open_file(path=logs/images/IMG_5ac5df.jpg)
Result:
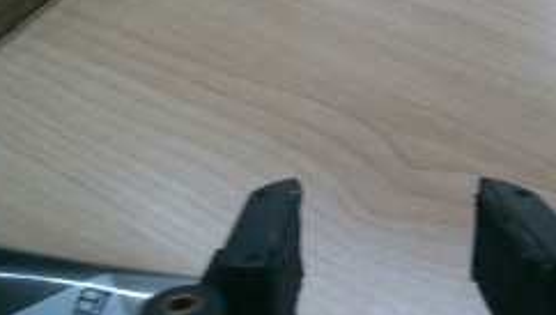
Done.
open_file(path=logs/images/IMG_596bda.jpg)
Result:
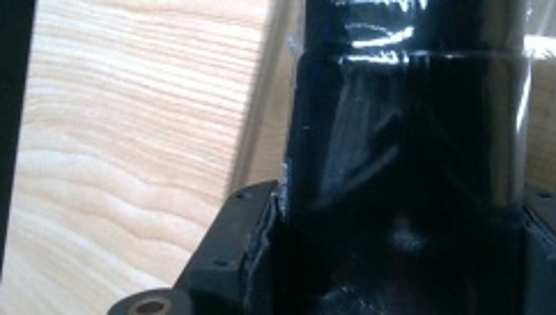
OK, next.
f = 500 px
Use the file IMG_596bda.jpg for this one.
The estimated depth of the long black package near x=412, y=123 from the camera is 7.4 cm.
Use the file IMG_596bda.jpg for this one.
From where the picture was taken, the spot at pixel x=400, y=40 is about 7.5 cm away.
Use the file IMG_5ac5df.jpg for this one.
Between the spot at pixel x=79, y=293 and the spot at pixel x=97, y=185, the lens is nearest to the spot at pixel x=79, y=293.
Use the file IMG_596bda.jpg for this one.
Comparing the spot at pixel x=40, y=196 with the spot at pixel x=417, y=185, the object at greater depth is the spot at pixel x=40, y=196.
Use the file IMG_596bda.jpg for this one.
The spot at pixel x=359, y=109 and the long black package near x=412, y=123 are 0.8 cm apart.
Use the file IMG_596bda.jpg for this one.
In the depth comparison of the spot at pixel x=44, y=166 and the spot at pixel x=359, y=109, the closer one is the spot at pixel x=359, y=109.
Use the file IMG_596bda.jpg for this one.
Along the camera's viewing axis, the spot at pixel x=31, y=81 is 31.5 cm out.
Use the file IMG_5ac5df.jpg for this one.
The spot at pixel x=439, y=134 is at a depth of 19.6 cm.
